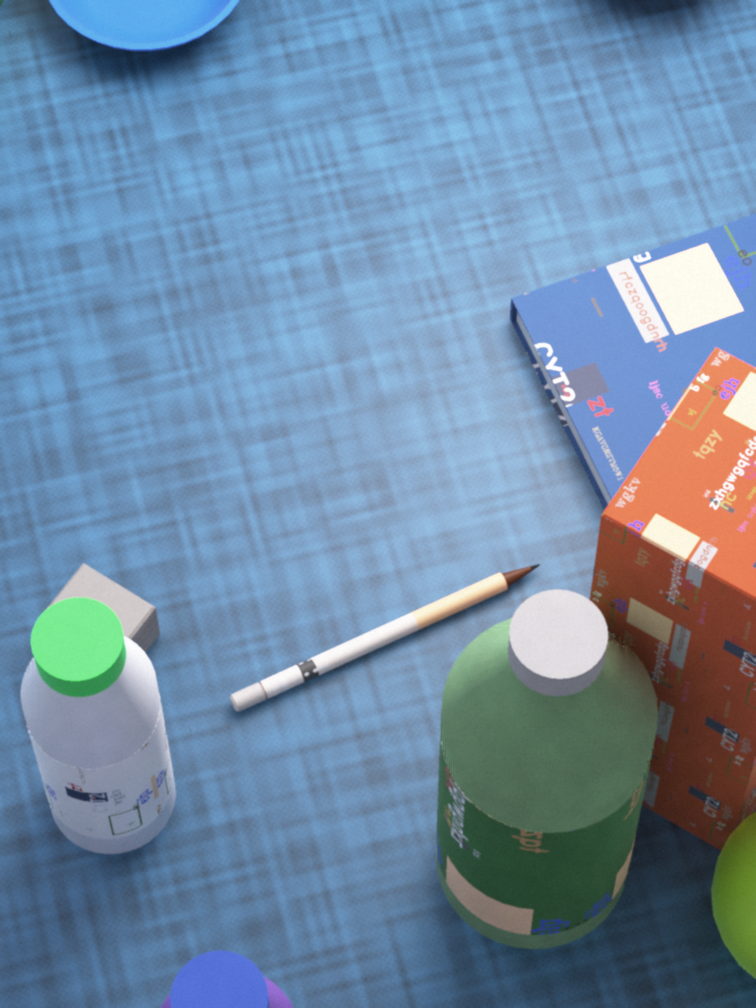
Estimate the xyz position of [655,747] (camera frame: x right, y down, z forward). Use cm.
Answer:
(9.7, 8.5, 100.0)

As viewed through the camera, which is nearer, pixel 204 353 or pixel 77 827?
pixel 77 827

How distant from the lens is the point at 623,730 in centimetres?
90.3

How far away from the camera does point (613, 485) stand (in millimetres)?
1092

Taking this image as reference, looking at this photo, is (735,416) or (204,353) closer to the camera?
(735,416)

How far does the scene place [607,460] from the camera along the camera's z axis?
1097mm

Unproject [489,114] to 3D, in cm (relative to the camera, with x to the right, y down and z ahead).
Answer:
(4.7, -16.2, 119.3)

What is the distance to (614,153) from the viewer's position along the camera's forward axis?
1.18 meters

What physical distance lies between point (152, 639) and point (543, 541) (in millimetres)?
155

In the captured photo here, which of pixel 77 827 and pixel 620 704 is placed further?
pixel 77 827

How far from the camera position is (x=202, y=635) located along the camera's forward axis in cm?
108.1

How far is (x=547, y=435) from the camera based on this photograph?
3.677 feet

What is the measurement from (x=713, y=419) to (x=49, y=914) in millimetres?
312

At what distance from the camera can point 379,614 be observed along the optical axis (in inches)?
42.70

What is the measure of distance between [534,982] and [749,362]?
26.2 centimetres

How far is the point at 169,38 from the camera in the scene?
1203mm

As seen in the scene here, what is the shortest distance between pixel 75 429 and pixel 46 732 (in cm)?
19.7

